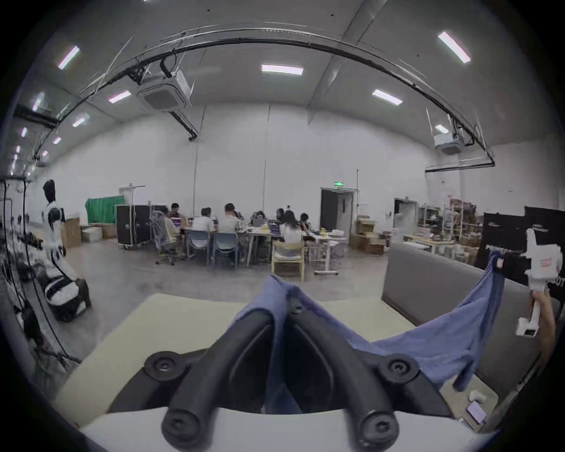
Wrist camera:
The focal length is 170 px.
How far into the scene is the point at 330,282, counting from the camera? 2.812 meters
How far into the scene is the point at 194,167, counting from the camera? 5.363 meters
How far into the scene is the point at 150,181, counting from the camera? 5.158 meters
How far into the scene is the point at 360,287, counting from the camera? 2.596 meters
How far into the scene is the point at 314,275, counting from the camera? 3.183 meters
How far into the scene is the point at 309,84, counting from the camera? 4.166 meters
